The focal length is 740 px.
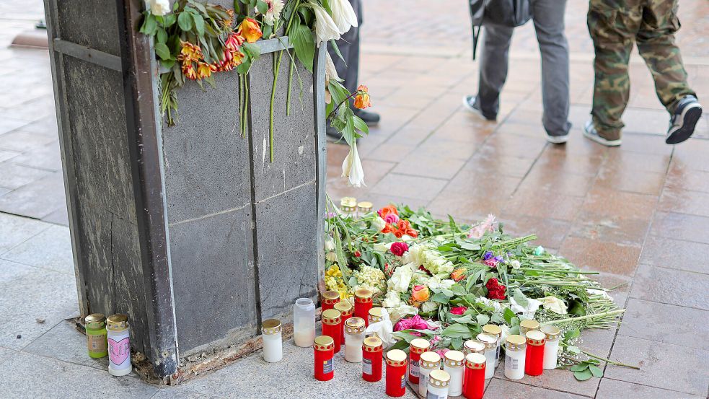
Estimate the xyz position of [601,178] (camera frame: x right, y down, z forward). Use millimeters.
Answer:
(1555, -131, 4664)

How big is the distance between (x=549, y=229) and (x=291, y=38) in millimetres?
2018

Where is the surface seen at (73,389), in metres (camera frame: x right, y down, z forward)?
(-0.98, 0.66, 2.59)

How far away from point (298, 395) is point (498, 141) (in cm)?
319

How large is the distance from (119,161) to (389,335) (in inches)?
45.4

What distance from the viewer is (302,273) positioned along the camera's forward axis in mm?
2982

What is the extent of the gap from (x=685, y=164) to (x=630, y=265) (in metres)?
1.62

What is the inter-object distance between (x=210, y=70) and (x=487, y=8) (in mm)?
3048

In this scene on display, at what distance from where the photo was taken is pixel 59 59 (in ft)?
8.65

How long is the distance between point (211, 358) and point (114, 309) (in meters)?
0.42

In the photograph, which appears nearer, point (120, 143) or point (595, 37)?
point (120, 143)

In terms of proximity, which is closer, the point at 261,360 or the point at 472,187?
the point at 261,360

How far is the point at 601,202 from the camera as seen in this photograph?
431 centimetres

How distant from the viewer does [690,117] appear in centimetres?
468

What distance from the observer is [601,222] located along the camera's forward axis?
13.3ft

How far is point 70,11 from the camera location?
250 cm

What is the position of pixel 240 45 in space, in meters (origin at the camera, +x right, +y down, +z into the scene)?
(-0.37, -0.49, 2.38)

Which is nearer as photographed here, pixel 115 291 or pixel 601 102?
pixel 115 291

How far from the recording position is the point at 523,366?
2.66 metres

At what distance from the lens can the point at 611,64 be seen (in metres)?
4.91

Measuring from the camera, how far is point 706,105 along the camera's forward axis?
19.3 feet
